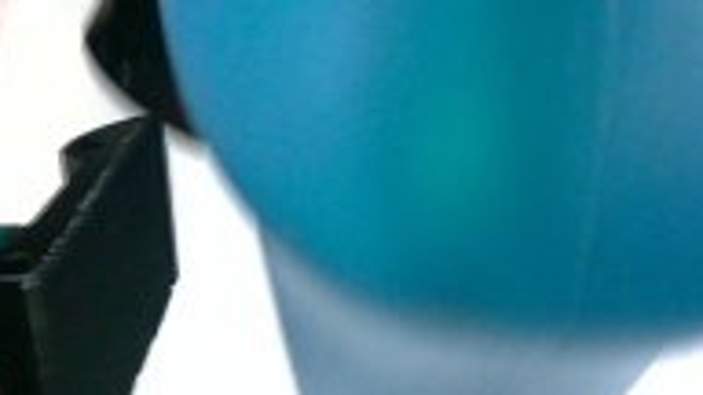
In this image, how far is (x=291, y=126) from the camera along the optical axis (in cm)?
5.4

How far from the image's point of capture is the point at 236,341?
1.068 ft

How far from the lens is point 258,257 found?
339mm

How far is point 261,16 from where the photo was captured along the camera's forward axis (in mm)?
53

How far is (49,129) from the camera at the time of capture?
36.2 cm

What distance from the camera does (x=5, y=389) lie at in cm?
6.9
